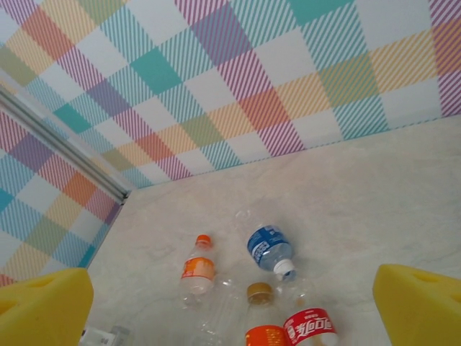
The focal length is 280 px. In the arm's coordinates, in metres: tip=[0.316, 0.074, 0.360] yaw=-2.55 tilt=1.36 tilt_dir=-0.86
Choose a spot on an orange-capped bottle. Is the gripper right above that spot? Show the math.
Orange-capped bottle: at (197, 268)
Going straight down, the gripper lands: below the image
Gap right in the image ≈ -0.234 m
Gap up in the image ≈ 0.233 m
Image right, in the arm's axes = (cos(yaw), sin(yaw)) = (cos(-2.55), sin(-2.55)) = (-0.830, -0.558)
Image up, in the arm's axes = (-sin(yaw), cos(yaw)) = (0.558, -0.830)
Move = gap right × image right + gap up × image up = -0.234 × (-0.830, -0.558) + 0.233 × (0.558, -0.830) = (0.324, -0.063) m
New position = tip + move = (0.316, 0.074) + (0.324, -0.063) = (0.640, 0.011) m
Length of the move = √(0.324² + (-0.063)²) = 0.330 m
Lined up (within 0.02 m)? 0.330 ≥ 0.02, so no
